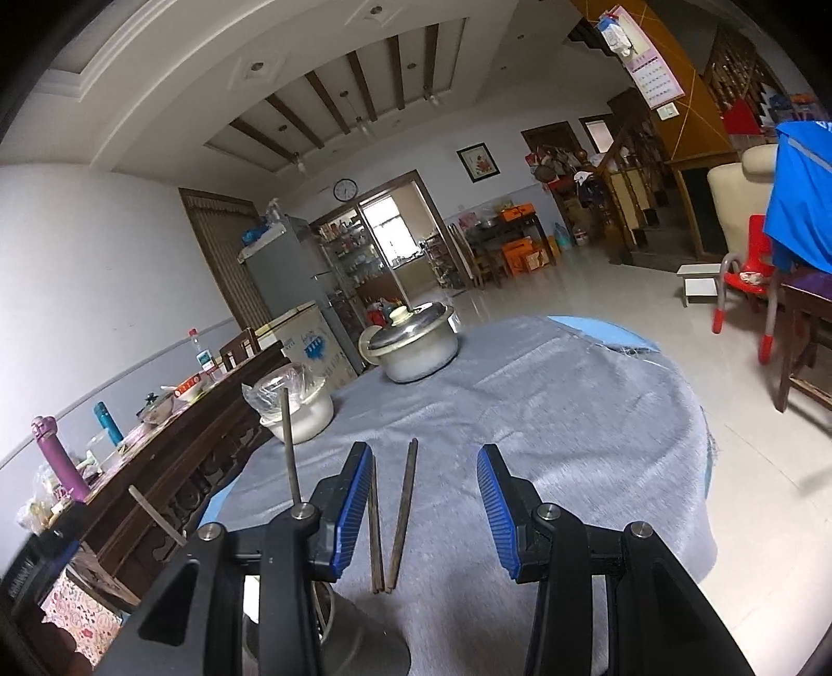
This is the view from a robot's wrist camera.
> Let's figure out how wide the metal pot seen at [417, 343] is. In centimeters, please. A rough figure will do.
22
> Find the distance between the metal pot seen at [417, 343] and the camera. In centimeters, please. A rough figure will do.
64
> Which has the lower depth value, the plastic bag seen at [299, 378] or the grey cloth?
grey cloth
